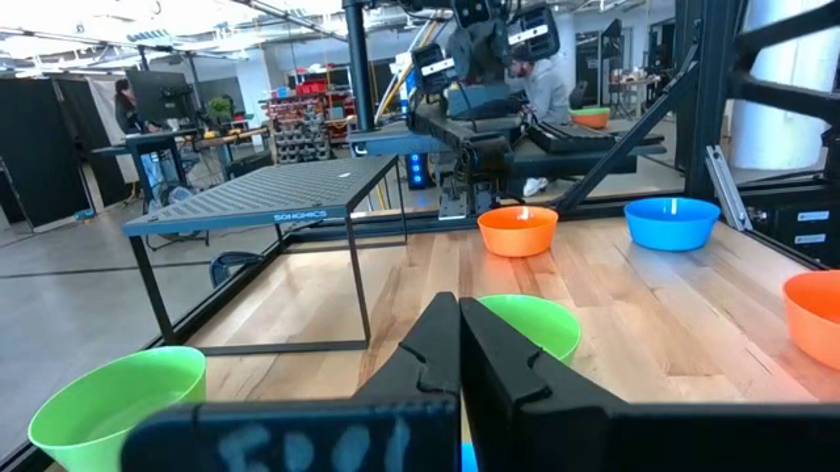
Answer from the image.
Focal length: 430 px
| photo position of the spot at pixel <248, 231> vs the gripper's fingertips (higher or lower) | higher |
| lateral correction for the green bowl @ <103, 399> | left |
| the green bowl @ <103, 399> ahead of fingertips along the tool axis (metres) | 0.145 |
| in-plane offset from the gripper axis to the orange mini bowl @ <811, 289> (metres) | right by 0.305, down by 0.099 |
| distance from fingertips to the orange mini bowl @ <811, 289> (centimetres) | 38.5 |
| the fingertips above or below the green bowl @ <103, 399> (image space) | above |
